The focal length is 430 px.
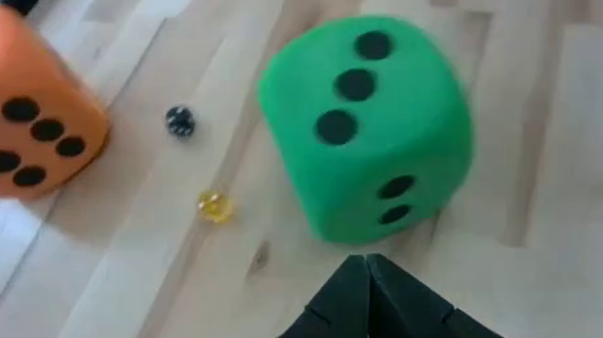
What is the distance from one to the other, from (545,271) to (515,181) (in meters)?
0.050

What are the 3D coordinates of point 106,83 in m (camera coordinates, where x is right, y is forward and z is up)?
(-0.139, 0.318, 0.060)

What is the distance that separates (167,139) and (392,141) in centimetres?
17.3

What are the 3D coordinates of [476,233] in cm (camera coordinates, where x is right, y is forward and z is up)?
(9.0, 21.3, -3.3)

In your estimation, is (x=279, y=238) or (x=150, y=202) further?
(x=150, y=202)

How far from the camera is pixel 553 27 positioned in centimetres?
26.4

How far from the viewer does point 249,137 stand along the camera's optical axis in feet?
0.885

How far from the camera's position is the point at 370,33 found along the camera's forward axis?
18.5 cm

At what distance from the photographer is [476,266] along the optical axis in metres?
0.205

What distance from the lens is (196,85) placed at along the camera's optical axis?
300 millimetres

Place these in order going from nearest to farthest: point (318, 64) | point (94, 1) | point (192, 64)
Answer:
point (318, 64)
point (192, 64)
point (94, 1)

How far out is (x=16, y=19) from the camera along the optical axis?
0.249 metres

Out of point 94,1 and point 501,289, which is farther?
point 94,1

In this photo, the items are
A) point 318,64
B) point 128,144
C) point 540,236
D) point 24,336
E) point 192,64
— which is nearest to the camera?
point 318,64

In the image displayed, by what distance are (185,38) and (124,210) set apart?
0.447ft

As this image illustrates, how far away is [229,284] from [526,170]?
170 mm

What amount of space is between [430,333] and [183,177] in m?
0.223

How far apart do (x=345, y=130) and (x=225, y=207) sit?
0.354 feet

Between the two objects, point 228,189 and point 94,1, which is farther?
point 94,1

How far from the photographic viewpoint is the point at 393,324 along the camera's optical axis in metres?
0.076

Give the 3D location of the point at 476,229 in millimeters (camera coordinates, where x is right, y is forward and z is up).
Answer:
(90, 214, -31)

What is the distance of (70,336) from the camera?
9.09 inches

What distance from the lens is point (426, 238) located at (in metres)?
0.217
